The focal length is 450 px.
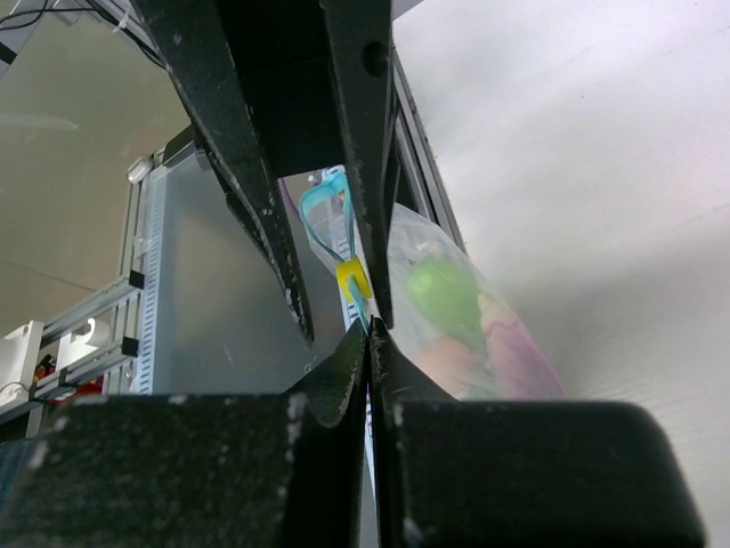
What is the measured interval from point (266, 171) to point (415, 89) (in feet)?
1.630

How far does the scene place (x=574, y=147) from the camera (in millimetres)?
444

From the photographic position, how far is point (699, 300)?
13.55 inches

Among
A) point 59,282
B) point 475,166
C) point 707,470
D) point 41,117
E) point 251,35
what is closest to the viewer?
point 251,35

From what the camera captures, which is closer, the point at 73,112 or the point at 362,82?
the point at 362,82

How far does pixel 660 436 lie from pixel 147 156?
1020 millimetres

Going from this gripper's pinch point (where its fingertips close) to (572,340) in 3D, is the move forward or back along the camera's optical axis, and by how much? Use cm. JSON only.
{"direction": "forward", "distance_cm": 23.2}

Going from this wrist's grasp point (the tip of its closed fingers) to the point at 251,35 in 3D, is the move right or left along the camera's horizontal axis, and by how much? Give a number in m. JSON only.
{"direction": "left", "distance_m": 0.037}

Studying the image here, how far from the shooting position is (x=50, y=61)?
109.1 cm

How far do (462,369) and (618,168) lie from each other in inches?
9.41

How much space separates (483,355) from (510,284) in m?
0.081

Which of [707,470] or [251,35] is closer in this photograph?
[251,35]

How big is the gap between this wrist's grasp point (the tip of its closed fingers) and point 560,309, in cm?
30.0

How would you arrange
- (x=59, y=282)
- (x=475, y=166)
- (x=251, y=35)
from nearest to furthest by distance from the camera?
(x=251, y=35), (x=475, y=166), (x=59, y=282)

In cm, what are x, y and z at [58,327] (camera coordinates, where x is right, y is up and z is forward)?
(-57.2, -9.3, 81.0)

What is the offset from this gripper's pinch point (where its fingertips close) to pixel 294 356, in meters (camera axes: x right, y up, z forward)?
(-0.088, -0.078, 0.380)

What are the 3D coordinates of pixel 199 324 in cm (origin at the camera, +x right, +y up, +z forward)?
(-24.6, -6.9, 63.9)

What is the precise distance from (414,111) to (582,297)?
320 mm

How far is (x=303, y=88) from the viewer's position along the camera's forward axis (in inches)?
6.14

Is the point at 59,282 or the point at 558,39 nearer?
the point at 558,39

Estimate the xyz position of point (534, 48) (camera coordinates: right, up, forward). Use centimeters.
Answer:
(19.1, 26.5, 51.4)

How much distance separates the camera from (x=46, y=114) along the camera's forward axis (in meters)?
1.176

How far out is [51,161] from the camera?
4.140 feet

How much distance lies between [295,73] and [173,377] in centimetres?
57.6

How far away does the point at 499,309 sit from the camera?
1.345 feet

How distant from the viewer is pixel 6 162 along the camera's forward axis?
121.3cm

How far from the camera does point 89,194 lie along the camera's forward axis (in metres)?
1.395
